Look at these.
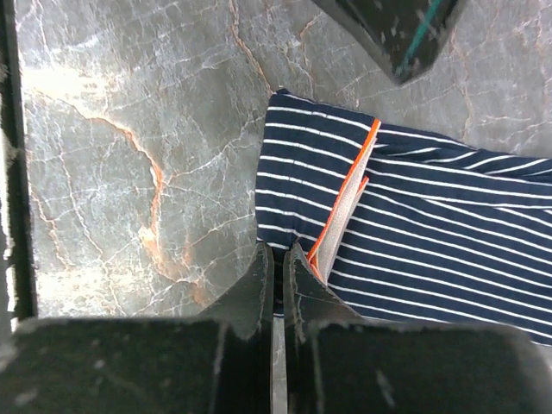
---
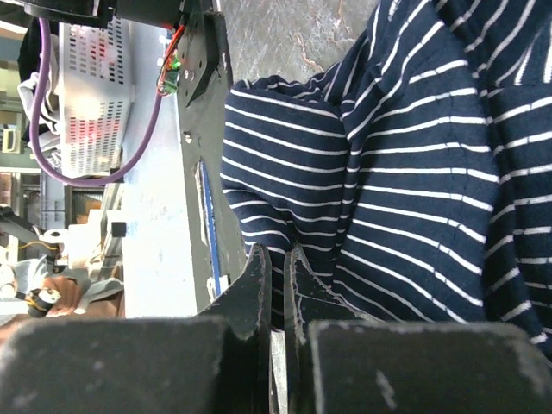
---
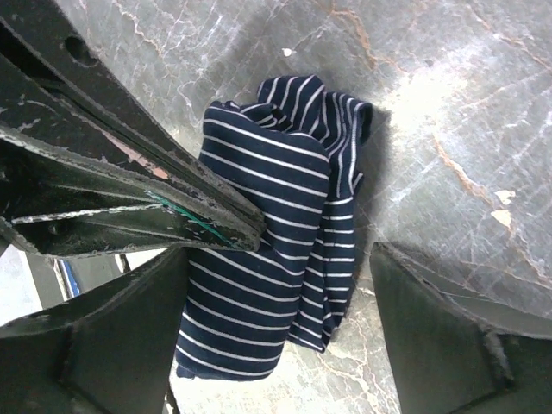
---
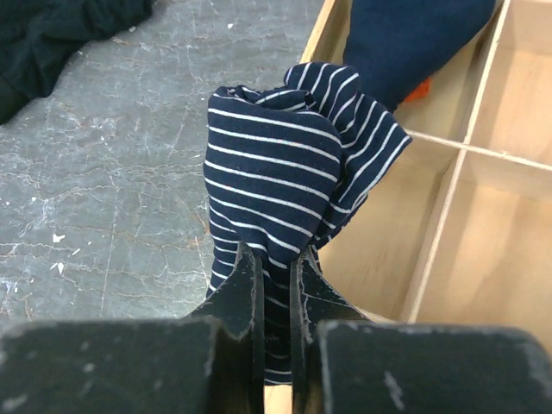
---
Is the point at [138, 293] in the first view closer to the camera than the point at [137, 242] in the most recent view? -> yes
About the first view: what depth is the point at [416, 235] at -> about 175 millimetres
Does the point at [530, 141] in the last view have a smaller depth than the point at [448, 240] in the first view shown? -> no
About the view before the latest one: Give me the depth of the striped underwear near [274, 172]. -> about 133 millimetres
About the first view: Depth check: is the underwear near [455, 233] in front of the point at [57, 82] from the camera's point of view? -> no
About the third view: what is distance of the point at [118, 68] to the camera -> about 231 millimetres
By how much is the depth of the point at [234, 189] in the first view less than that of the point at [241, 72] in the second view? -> 90 millimetres
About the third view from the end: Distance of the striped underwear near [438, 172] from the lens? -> about 116 millimetres
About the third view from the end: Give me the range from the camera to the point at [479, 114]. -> about 103 millimetres
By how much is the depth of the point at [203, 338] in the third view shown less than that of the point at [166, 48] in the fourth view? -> 193 millimetres
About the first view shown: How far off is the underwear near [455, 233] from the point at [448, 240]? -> about 5 millimetres
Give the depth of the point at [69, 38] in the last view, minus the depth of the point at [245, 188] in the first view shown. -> 171 millimetres
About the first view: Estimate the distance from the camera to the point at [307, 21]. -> about 166 millimetres
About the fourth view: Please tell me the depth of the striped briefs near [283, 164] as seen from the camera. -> about 126 millimetres
